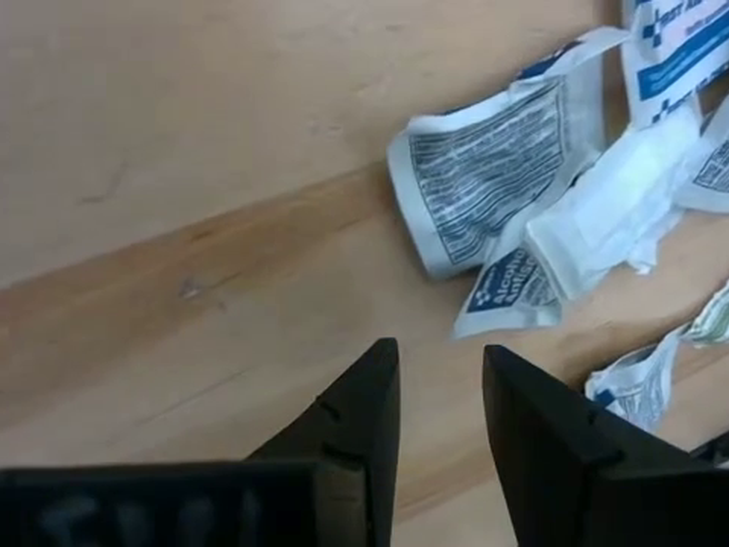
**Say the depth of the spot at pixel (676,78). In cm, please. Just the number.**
9.6

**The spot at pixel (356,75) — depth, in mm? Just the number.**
83

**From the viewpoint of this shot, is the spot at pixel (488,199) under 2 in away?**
No.

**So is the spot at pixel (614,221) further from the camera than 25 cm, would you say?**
No.

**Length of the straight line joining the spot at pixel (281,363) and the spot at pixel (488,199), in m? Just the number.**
0.058

